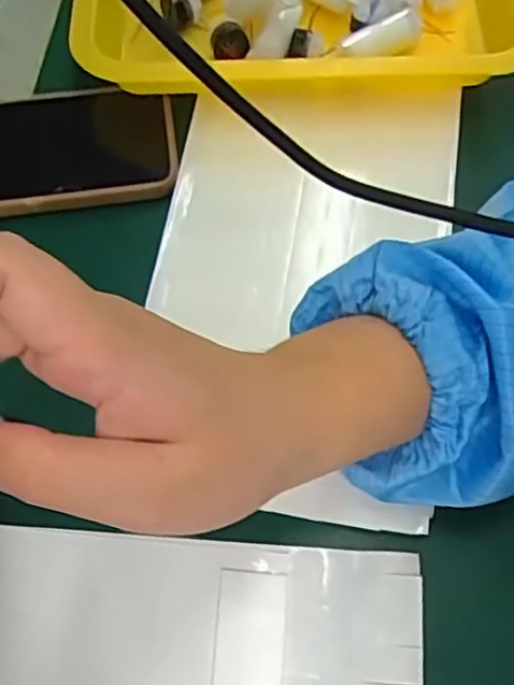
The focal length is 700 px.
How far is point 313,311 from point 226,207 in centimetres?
11.5

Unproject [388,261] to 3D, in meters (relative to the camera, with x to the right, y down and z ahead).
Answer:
(0.051, -0.031, 0.282)

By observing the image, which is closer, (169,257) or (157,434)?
(157,434)

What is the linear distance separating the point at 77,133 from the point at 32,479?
28.4cm

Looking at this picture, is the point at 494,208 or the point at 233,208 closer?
the point at 494,208

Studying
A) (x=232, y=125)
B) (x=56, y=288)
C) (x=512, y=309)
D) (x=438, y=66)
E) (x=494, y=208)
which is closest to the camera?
(x=56, y=288)

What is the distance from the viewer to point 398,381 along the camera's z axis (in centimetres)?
26.2

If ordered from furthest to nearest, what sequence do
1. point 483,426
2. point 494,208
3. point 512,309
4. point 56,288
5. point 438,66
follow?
point 438,66, point 494,208, point 483,426, point 512,309, point 56,288

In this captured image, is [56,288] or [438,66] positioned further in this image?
[438,66]

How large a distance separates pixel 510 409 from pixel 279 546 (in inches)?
4.63

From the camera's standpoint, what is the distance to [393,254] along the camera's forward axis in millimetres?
283

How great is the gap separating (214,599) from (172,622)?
0.068ft

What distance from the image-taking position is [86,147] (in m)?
0.428

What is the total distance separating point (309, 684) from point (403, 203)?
199 mm

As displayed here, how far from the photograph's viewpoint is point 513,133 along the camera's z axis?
0.437m

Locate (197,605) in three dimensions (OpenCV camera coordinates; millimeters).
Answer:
(-26, 117, 299)

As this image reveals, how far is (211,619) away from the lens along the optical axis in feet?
0.975

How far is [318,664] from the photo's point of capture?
0.290m

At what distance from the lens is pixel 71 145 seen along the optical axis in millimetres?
426

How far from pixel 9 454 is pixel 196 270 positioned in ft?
0.627

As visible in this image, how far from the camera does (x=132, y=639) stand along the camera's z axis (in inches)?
11.42

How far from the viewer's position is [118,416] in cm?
20.3

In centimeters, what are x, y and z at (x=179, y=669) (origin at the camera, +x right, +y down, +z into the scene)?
(-3.3, 14.1, 28.8)
